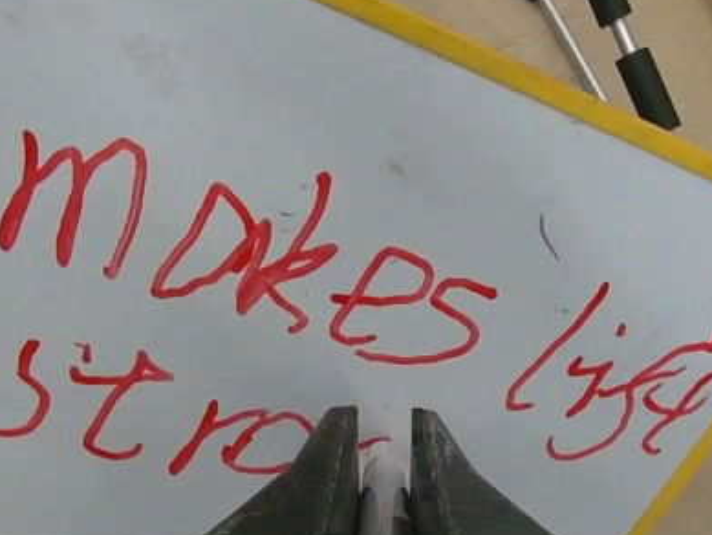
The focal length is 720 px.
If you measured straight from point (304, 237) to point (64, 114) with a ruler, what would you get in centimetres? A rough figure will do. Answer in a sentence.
The real-world distance between point (304, 237) and point (64, 114) is approximately 6cm.
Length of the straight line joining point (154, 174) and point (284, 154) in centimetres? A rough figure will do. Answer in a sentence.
The distance from point (154, 174) to point (284, 154) is 3cm.
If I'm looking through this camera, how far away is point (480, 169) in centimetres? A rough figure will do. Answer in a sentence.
From the lens, point (480, 169) is about 17cm away.
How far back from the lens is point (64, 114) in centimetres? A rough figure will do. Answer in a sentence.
The camera sees point (64, 114) at a depth of 16cm.
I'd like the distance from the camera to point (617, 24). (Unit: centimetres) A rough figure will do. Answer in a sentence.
Point (617, 24) has a depth from the camera of 22cm.
